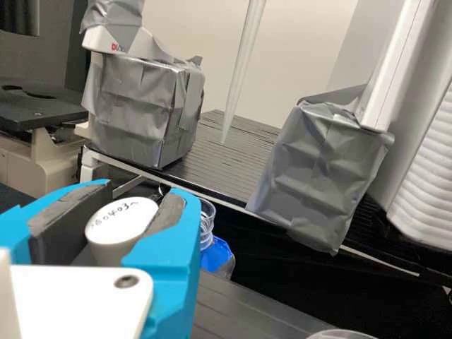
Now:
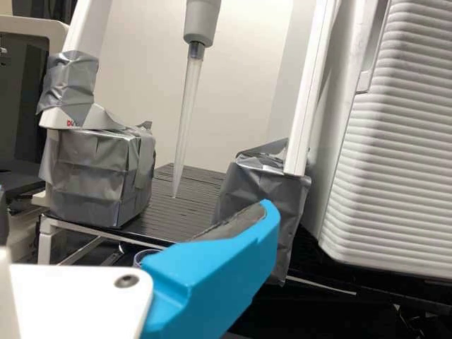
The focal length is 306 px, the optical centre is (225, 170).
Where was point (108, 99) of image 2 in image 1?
[157, 34]
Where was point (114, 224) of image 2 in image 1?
[156, 165]
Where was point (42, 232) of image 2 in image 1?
[83, 164]
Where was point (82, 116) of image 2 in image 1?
[129, 41]
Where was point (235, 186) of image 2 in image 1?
[295, 137]
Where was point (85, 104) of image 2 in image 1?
[132, 27]
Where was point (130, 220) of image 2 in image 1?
[172, 163]
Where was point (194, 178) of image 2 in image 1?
[241, 128]
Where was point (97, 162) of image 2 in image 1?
[141, 94]
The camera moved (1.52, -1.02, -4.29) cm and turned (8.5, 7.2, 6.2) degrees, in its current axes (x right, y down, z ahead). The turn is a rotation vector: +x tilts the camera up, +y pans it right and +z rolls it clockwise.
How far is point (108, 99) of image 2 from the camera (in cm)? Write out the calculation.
Same point in image 1: (157, 34)
Lens distortion: small
Without the rotation = (157, 34) rotated by (-8.5, -7.2, -6.2) degrees = (108, 91)
Parallax in y = 91 - 99 = -8 px, too small to triangulate
Depth by eye ~ 94.8 cm
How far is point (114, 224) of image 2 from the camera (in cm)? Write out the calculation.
Same point in image 1: (156, 165)
Lens distortion: small
Without the rotation = (156, 165) rotated by (-8.5, -7.2, -6.2) degrees = (116, 221)
Parallax in y = 221 - 224 = -3 px, too small to triangulate
Depth by eye ~ 37.3 cm
